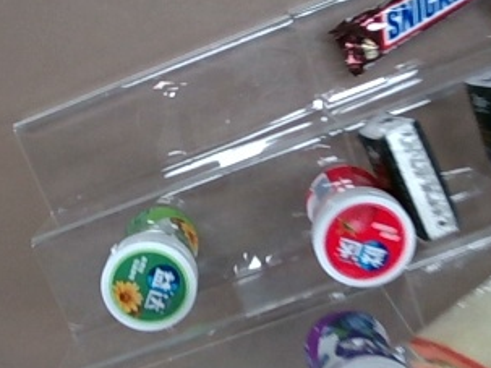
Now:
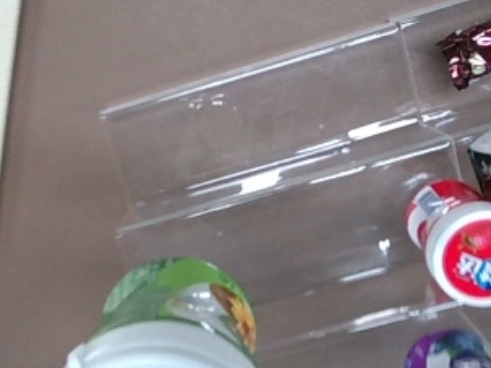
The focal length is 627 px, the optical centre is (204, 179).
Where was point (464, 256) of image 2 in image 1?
[343, 241]
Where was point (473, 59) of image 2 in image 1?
[366, 44]
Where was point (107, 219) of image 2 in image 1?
[34, 228]
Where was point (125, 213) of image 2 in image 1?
[51, 220]
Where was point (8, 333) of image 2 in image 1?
out of view
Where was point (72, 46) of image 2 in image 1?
out of view
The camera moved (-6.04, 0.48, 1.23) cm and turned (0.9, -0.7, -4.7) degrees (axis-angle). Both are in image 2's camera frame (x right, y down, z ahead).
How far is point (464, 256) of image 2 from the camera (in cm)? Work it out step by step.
Same point in image 1: (343, 241)
Lens distortion: small
With the camera's turn undone = (343, 241) rotated by (-0.9, 0.7, 4.7) degrees = (345, 263)
Disparity in x = 345 - 464 = -119 px
Pixels from centre = 345 - 204 = 141 px
Depth = (focal length * move right - pixels from centre * move ahead) / disparity = (627 * (-6.04) - 141 * 1.23) / (-119) = (-3787.08 - 173.43) / (-119) = -3960.51 / (-119) = 33.3 cm
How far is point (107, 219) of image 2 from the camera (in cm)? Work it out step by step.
Same point in image 1: (34, 228)
Lens distortion: small
With the camera's turn undone = (34, 228) rotated by (-0.9, 0.7, 4.7) degrees = (38, 224)
Disparity in x = 38 - 107 = -69 px
Pixels from centre = 38 - 204 = -166 px
Depth = (focal length * move right - pixels from centre * move ahead) / disparity = (627 * (-6.04) - (-166) * 1.23) / (-69) = (-3787.08 - (-204.18)) / (-69) = -3582.9 / (-69) = 51.9 cm
